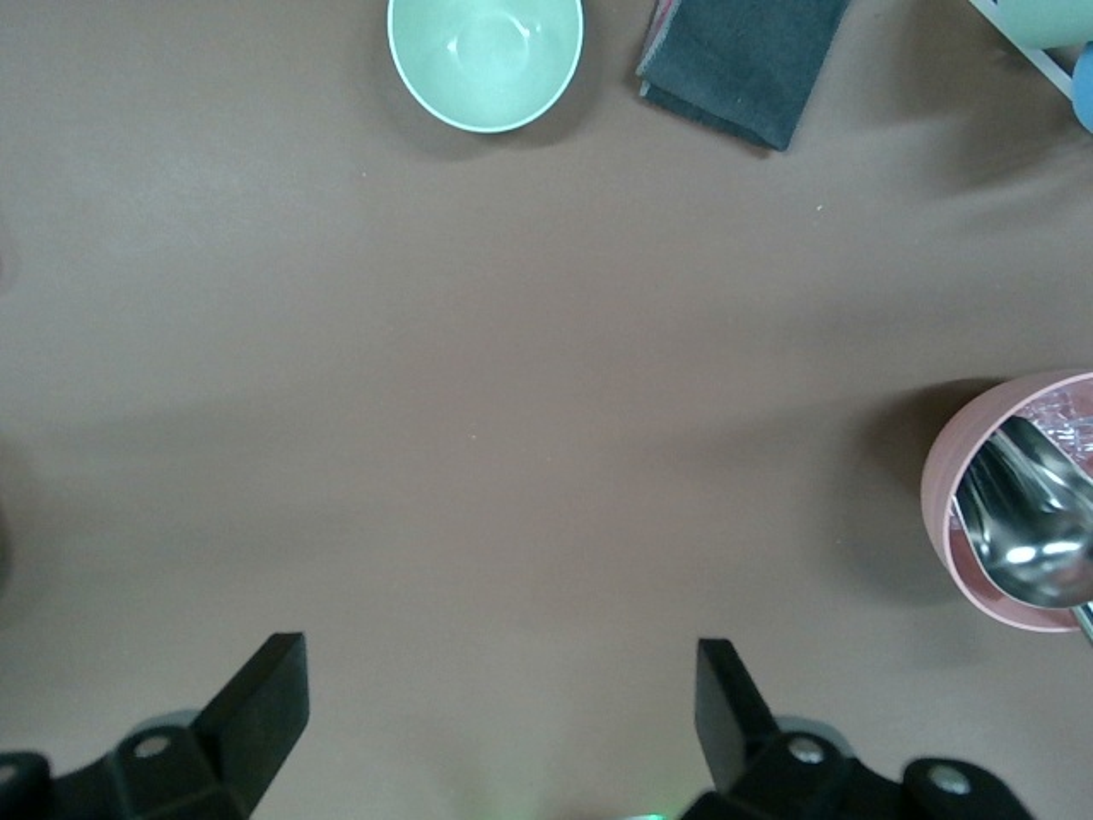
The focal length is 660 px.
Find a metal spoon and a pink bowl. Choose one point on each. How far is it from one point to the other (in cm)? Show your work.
Metal spoon: pixel (1022, 494), depth ≈ 48.0 cm
Pink bowl: pixel (969, 427), depth ≈ 47.0 cm
Offset across the image ≈ 6.7 cm
Depth offset = 48.0 − 47.0 = 1.0 cm
Straight-line distance = √(offset across the image² + depth offset²) = √(6.7² + 1.0²) = 6.8 cm
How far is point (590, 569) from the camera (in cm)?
56.0
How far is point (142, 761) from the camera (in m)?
0.101
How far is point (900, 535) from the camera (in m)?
0.555
